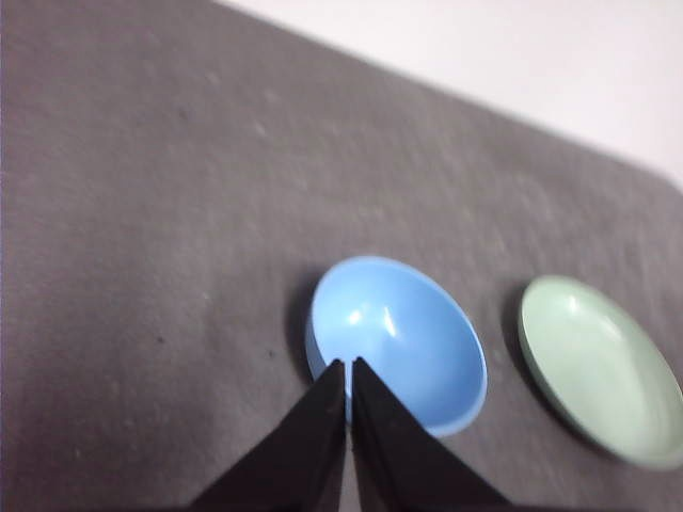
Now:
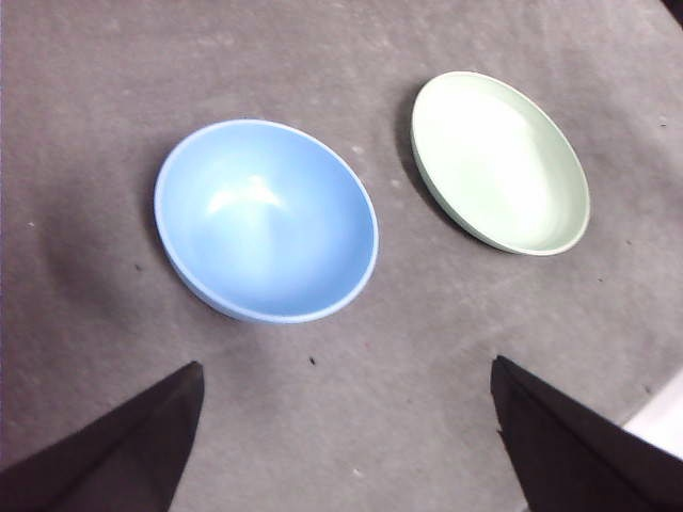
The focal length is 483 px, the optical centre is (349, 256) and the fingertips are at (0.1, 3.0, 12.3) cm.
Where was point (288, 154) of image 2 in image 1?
[418, 298]
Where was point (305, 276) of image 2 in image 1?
[409, 404]
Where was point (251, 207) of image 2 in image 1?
[375, 333]
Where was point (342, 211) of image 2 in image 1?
[453, 357]
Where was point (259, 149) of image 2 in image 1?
[396, 289]
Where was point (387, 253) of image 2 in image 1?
[483, 414]
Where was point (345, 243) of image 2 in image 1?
[452, 384]
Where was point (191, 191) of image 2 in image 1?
[335, 304]
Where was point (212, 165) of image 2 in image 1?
[356, 290]
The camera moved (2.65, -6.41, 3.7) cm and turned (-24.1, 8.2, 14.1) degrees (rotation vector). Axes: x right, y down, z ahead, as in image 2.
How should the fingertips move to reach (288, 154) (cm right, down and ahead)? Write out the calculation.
In image 1: (418, 298)
Lens distortion: small
With the camera's turn undone = (418, 298) rotated by (24.1, -8.2, -14.1) degrees = (332, 80)
Parallax in y = 80 − 154 = -74 px
Pixels from centre = 80 − 256 = -176 px
Depth = (focal length × move down − pixels from centre × move ahead) / parallax = (483 × (-6.41) − (-176) × 3.7) / (-74) = (-3096.03 − (-651.2)) / (-74) = -2444.83 / (-74) = 33.0 cm
Right of the camera = (x − centre x) × depth / focal length = (288 − 349) × 33.0 / 483 = -4.2 cm
Down from the camera = (y − centre y) × depth / focal length = (154 − 256) × 33.0 / 483 = -7.0 cm
Offset = (right, down, depth) − fingertips = (-4.2, -7.0, 33.0) − (0.1, 3.0, 12.3) = (-4.3, -10.0, 20.7) cm
Is that point where the fingertips would close? no
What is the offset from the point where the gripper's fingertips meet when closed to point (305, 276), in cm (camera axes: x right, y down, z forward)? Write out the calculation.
In image 1: (409, 404)
Lens distortion: small
With the camera's turn undone = (409, 404) rotated by (24.1, -8.2, -14.1) degrees = (347, 188)
Parallax in y = 188 − 276 = -88 px
Pixels from centre = 188 − 256 = -68 px
Depth = (focal length × move down − pixels from centre × move ahead) / parallax = (483 × (-6.41) − (-68) × 3.7) / (-88) = (-3096.03 − (-251.6)) / (-88) = -2844.43 / (-88) = 32.3 cm
Right of the camera = (x − centre x) × depth / focal length = (305 − 349) × 32.3 / 483 = -2.9 cm
Down from the camera = (y − centre y) × depth / focal length = (276 − 256) × 32.3 / 483 = 1.3 cm
Offset = (right, down, depth) − fingertips = (-2.9, 1.3, 32.3) − (0.1, 3.0, 12.3) = (-3.0, -1.7, 20.0) cm
Is that point where the fingertips would close? no
